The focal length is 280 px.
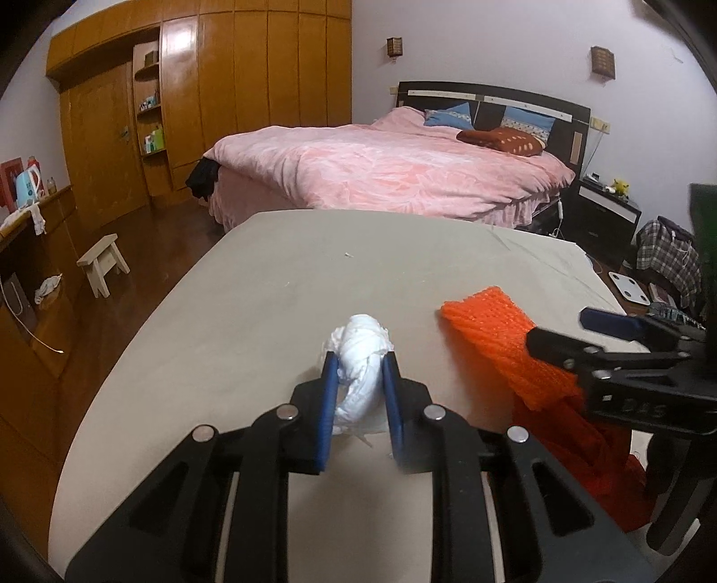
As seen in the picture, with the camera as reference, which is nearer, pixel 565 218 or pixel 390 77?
pixel 565 218

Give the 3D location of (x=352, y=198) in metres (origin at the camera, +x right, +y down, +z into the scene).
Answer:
(-0.016, -0.186, 0.513)

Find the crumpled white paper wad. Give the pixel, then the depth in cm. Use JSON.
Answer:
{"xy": [361, 359], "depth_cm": 11.5}

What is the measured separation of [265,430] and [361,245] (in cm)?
29.0

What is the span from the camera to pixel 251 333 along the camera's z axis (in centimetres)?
22.1

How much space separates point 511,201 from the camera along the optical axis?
849mm

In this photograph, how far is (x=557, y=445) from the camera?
11.3 cm

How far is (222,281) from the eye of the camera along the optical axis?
0.283 metres

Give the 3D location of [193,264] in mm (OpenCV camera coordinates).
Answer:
(-937, -168, 1339)

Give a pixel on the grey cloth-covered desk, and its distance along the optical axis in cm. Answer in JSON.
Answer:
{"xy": [269, 313], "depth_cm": 24.1}

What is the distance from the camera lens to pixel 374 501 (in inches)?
4.69

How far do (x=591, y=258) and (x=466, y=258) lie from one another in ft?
5.934

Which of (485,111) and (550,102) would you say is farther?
(485,111)

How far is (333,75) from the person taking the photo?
2.640 meters

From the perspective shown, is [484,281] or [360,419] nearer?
[360,419]

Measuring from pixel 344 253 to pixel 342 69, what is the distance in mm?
3661

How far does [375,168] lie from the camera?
23.63 inches

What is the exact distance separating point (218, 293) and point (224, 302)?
20mm

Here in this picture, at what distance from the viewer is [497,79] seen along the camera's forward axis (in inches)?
63.08
